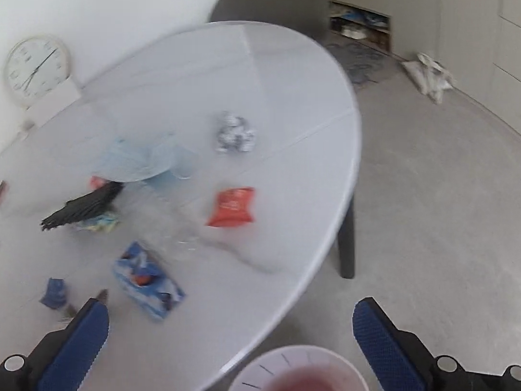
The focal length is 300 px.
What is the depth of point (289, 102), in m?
0.476
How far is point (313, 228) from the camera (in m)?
0.333
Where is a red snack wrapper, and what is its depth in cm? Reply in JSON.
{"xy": [231, 212], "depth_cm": 34.6}
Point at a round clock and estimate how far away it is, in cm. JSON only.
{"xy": [39, 62], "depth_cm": 73.9}
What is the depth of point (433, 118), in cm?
129.4
